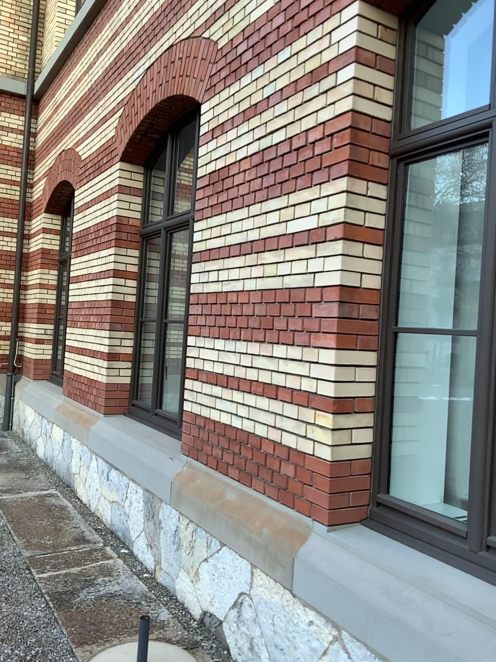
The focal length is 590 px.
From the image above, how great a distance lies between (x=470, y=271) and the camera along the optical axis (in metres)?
3.12

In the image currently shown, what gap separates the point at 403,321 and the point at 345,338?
0.41m

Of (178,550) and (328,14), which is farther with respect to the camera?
(178,550)

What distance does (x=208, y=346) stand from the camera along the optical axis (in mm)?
3650

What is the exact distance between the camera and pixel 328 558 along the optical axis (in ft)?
8.10

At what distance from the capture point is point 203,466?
3708 mm

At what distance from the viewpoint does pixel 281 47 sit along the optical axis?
312 cm

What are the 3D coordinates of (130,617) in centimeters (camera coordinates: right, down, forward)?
(-66, 160, 332)

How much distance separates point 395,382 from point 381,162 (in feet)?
3.46

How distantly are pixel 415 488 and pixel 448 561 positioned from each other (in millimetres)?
762

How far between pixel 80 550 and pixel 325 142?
326 centimetres

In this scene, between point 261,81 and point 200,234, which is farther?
point 200,234

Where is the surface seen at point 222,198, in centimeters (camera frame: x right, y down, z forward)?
(-15, -81, 359)

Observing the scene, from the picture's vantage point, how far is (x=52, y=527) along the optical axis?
15.0 feet

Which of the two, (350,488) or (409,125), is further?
(409,125)

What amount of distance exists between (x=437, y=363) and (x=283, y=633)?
1.46m

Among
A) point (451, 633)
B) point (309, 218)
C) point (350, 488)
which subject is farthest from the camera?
point (309, 218)

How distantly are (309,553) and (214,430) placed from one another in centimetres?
118

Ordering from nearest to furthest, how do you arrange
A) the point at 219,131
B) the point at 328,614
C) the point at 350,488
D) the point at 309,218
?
the point at 328,614 → the point at 350,488 → the point at 309,218 → the point at 219,131

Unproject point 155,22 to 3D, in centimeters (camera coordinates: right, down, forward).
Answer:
(-76, -254, 481)

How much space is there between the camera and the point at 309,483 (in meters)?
2.75

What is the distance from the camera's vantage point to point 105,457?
481cm

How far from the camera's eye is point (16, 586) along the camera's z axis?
3.70 meters
